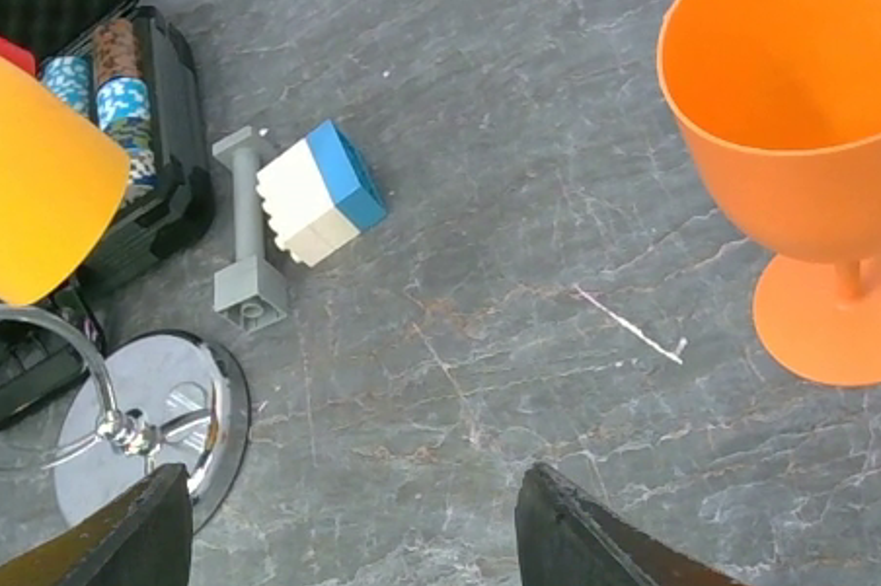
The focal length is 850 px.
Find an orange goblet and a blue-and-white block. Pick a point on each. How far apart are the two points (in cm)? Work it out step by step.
Orange goblet: at (839, 30), depth ≈ 25.8 cm
Blue-and-white block: at (322, 205), depth ≈ 48.4 cm
Offset in the image plane ≈ 17.0 cm
Depth offset = 48.4 - 25.8 = 22.6 cm
Straight-line distance = √(offset in the image plane² + depth offset²) = √(17.0² + 22.6²) = 28.3 cm
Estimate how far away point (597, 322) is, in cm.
40.2
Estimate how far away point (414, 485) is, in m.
0.420
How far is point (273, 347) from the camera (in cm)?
50.5
